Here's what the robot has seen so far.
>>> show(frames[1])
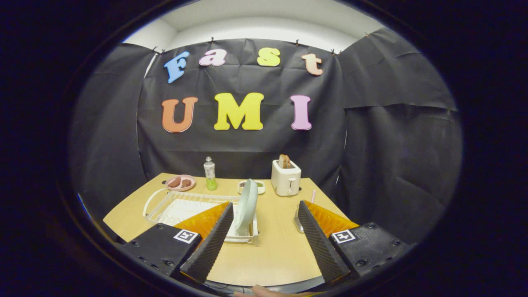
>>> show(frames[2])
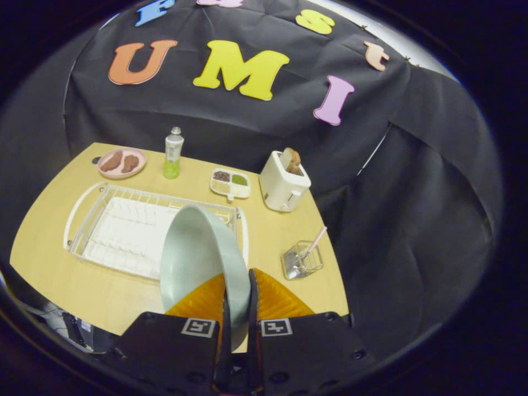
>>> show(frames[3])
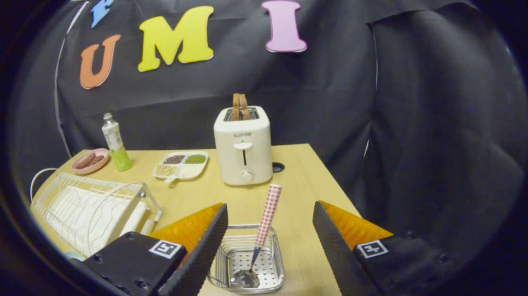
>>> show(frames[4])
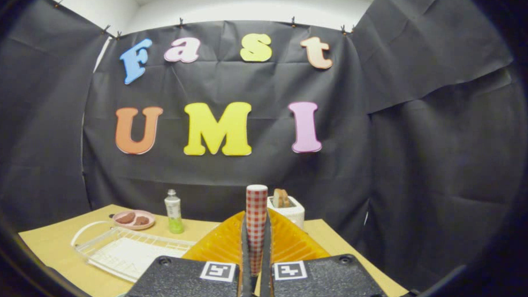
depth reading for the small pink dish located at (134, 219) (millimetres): 629
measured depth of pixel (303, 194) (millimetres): 947
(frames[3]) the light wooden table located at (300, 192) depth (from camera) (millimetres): 383
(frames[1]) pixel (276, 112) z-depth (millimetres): 920
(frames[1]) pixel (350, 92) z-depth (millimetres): 834
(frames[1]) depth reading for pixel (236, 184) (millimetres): 799
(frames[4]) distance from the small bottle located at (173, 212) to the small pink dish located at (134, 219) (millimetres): 254
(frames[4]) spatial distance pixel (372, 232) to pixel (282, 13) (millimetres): 1798
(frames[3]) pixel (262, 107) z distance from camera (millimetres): 667
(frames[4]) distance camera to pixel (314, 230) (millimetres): 709
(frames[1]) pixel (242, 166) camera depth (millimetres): 961
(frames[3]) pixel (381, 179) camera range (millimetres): 628
